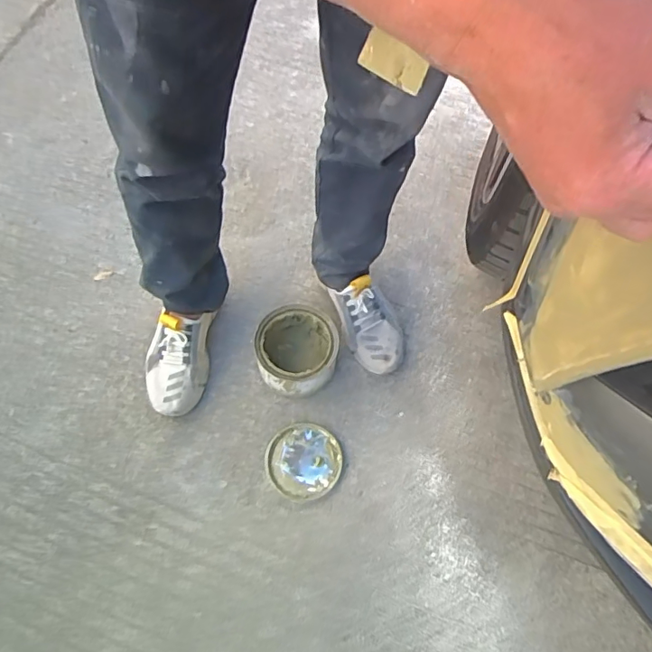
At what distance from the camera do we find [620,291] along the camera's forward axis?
33.2 cm

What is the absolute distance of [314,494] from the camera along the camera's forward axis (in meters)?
0.802

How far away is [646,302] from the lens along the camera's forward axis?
310mm

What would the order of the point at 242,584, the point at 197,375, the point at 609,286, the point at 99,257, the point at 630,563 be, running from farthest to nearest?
1. the point at 99,257
2. the point at 197,375
3. the point at 242,584
4. the point at 630,563
5. the point at 609,286

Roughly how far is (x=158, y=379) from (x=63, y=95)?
2.308 feet

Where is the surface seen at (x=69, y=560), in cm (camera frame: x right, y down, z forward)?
(-37.8, 34.4, 75.3)

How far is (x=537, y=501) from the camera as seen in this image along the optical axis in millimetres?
799

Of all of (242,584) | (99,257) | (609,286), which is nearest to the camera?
(609,286)

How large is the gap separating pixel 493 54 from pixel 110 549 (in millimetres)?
813

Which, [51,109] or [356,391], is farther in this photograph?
[51,109]

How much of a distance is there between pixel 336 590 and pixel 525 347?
48.4cm

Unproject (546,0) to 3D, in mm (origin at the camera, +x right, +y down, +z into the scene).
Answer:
(75, -111, 174)

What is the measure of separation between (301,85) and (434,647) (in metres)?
1.097

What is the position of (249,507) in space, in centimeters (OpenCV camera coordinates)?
(-11.9, 28.3, 79.7)

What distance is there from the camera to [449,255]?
982mm

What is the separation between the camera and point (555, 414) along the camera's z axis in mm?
466

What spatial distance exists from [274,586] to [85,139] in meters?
0.941

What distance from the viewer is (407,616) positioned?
0.744m

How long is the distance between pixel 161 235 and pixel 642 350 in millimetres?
574

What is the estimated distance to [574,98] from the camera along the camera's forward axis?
0.573ft

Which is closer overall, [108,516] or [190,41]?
[190,41]

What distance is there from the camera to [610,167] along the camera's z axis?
180mm

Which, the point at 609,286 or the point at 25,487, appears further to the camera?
the point at 25,487
